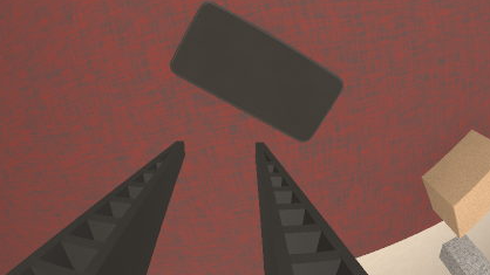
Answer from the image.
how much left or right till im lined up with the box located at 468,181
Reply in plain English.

About 25.7 cm to the right, I think.

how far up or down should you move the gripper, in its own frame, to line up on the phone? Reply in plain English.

Just 2.4 cm up.

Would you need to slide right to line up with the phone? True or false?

true

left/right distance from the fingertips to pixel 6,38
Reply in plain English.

About 25.4 cm to the left, I think.

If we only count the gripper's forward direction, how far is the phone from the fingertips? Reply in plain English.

Approx. 10.1 cm.

